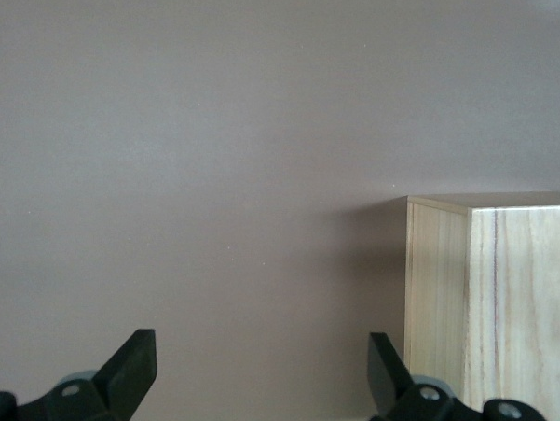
- Which is nearer to the camera, would you say: the spot at 395,280 or the box at 506,305?
= box at 506,305
- How far are the box at 506,305 and the spot at 495,15 from each other (inches)? Digits only.
= 18.6
- Along the viewing direction, how far away is the spot at 140,148 (inches)? Digits only.
= 23.8
- When you look at this photo, can you tell me which of the two, the spot at 113,396 or the spot at 518,364, is positioned farther away from the camera that took it?
= spot at 518,364
- need distance the spot at 395,280 to the spot at 518,364
[inches] Digits only.
= 9.1
- From the camera, how far is the spot at 426,199 (inches)? Digits only.
= 22.0
